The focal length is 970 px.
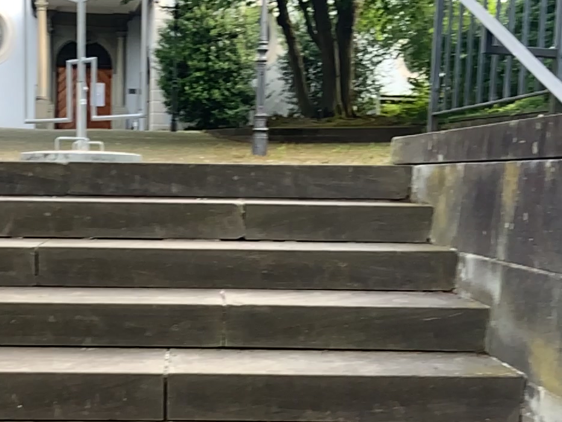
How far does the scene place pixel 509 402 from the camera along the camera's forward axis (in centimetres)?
276

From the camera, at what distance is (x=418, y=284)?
3.34 metres

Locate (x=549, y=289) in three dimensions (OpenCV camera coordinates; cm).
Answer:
(71, 21, 265)

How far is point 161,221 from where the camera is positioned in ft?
12.0

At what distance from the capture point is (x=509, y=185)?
296 centimetres

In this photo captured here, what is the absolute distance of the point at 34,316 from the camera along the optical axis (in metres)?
3.03

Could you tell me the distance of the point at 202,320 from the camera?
3070 mm

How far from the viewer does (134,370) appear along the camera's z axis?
279cm

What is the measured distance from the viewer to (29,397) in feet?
8.66

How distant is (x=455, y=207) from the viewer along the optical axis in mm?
3448
